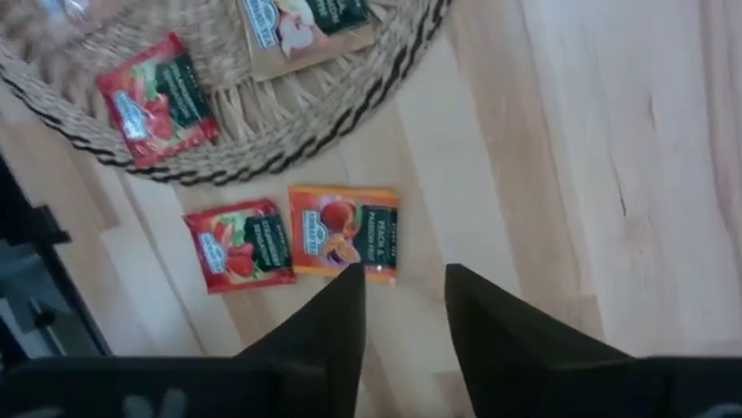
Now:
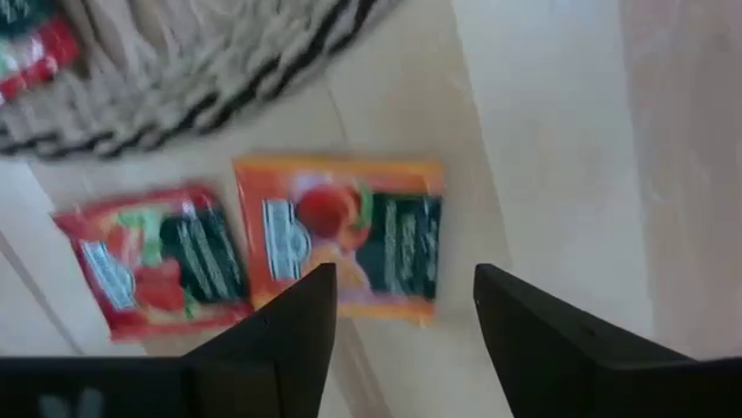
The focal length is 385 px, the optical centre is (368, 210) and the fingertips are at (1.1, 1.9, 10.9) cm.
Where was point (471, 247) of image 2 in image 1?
[415, 238]
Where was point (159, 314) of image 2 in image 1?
[237, 277]
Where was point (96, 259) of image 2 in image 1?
[205, 241]
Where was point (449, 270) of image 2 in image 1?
[403, 251]
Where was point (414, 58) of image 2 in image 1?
[382, 139]
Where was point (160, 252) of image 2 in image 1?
[243, 238]
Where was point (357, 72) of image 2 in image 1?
[354, 145]
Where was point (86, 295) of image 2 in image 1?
[193, 265]
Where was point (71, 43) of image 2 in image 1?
[213, 128]
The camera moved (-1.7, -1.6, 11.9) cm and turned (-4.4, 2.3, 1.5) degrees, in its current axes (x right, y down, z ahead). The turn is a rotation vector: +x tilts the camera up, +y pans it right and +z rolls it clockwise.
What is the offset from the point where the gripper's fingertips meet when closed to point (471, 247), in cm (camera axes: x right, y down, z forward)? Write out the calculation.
Match in image 1: (415, 238)
Lens distortion: small
Corrected for the turn = (415, 238) rotated by (4.4, -2.3, -1.5) degrees = (400, 207)
Disparity in x = 400 − 471 = -71 px
Pixels from centre = 400 − 368 = 32 px
Depth = (focal length × move right − pixels from centre × move ahead) / disparity = (385 × (-1.7) − 32 × 11.9) / (-71) = (-654.5 − 380.8) / (-71) = -1035.3 / (-71) = 14.6 cm
Right of the camera = (x − centre x) × depth / focal length = (471 − 368) × 14.6 / 385 = 3.9 cm
Down from the camera = (y − centre y) × depth / focal length = (247 − 210) × 14.6 / 385 = 1.4 cm
Offset = (right, down, depth) − fingertips = (3.9, 1.4, 14.6) − (1.1, 1.9, 10.9) = (2.8, -0.5, 3.7) cm
Between the fingers? no
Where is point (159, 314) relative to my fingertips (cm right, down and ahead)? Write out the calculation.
Match in image 1: (237, 277)
Lens distortion: small
Corrected for the turn = (237, 277) rotated by (4.4, -2.3, -1.5) degrees = (222, 251)
Disparity in x = 222 − 159 = 63 px
Pixels from centre = 222 − 368 = -146 px
Depth = (focal length × move right − pixels from centre × move ahead) / disparity = (385 × (-1.7) − (-146) × 11.9) / 63 = (-654.5 − (-1737.4)) / 63 = 1082.9 / 63 = 17.2 cm
Right of the camera = (x − centre x) × depth / focal length = (159 − 368) × 17.2 / 385 = -9.3 cm
Down from the camera = (y − centre y) × depth / focal length = (314 − 210) × 17.2 / 385 = 4.6 cm
Offset = (right, down, depth) − fingertips = (-9.3, 4.6, 17.2) − (1.1, 1.9, 10.9) = (-10.4, 2.7, 6.3) cm
Between the fingers? no
